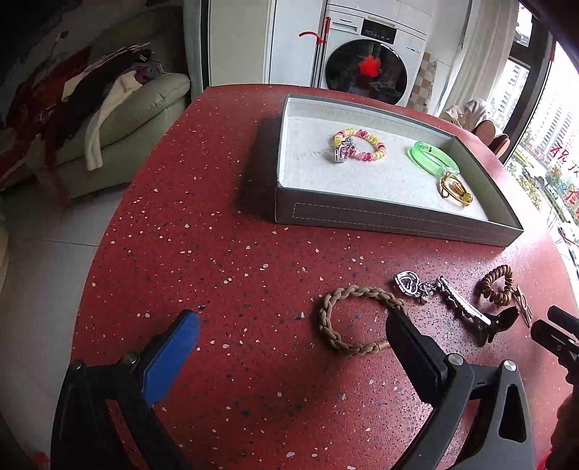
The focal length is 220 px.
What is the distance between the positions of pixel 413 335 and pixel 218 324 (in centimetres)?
10.5

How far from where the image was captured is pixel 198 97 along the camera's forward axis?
330 millimetres

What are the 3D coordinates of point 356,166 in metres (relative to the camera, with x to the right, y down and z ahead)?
(0.068, -0.085, 0.216)

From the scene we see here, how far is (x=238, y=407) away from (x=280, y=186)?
13.4 centimetres

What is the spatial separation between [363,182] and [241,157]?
0.13m

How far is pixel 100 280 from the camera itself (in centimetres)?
12.5

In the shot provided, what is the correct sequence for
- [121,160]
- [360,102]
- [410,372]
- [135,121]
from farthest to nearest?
[121,160] → [135,121] → [360,102] → [410,372]

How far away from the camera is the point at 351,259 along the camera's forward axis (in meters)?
0.16

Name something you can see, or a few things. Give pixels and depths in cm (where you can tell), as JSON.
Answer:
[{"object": "silver heart charm", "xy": [407, 283], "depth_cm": 14.2}, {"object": "washing machine", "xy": [369, 65], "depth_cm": 88.6}, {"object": "braided tan bracelet", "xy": [325, 321]}, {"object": "grey tray", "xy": [391, 217], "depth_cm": 15.3}, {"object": "red speckled table", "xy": [217, 253], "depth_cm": 15.0}, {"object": "silver clip", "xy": [463, 307], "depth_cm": 13.1}]

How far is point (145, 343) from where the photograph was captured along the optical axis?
0.358 feet

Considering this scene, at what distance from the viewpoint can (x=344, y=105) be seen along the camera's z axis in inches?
10.39

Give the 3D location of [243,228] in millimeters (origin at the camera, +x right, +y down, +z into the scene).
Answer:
(-36, -14, 163)

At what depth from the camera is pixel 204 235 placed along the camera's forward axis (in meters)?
0.16

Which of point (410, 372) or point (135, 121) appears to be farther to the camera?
point (135, 121)

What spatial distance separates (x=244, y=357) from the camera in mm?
113

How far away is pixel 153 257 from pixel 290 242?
0.340ft

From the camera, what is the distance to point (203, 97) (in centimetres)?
33.4

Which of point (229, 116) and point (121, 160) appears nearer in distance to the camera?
point (229, 116)
